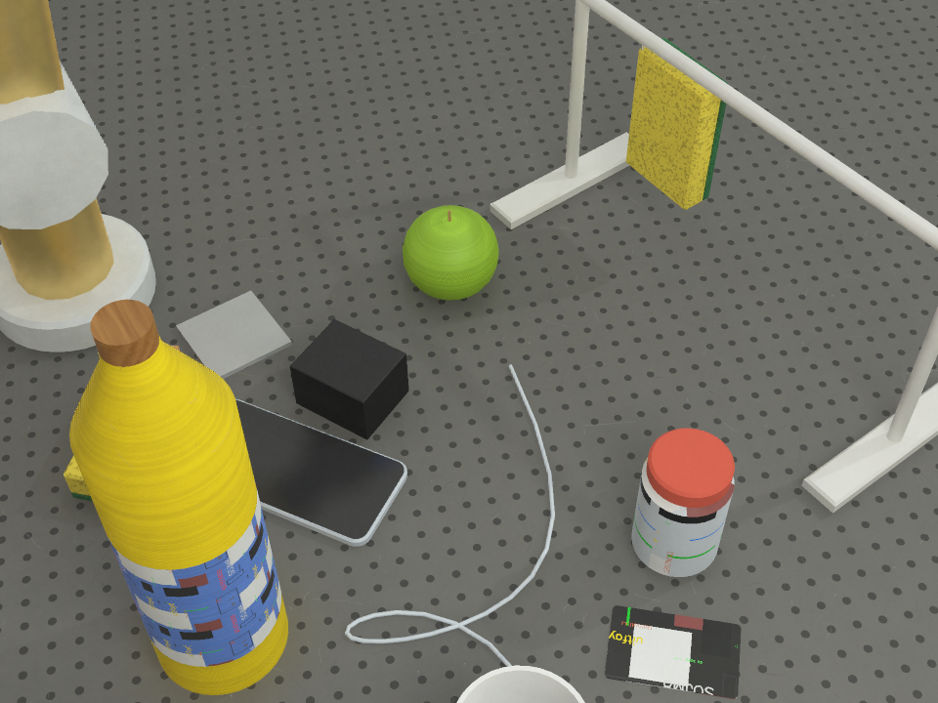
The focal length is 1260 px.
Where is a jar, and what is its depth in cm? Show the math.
Position in the image: (683, 502)
Endpoints: (638, 491), (726, 513)
Size in pixels = sqrt((726 - 638)^2 + (513 - 491)^2) = 91 px
Actual size: about 5.7 cm
Depth = focal length * actual size / size in pixels = 1260 * 5.7 / 91 = 78.9 cm
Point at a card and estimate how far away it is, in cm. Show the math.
Position in the image: (673, 651)
Endpoints: (609, 641), (738, 662)
Size in pixels = sqrt((738 - 609)^2 + (662 - 641)^2) = 131 px
Actual size: about 8.5 cm
Depth = focal length * actual size / size in pixels = 1260 * 8.5 / 131 = 81.8 cm
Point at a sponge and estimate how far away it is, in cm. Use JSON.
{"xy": [673, 129], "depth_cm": 96.8}
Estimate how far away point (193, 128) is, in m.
1.191
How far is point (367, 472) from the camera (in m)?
0.920
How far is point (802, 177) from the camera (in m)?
1.138
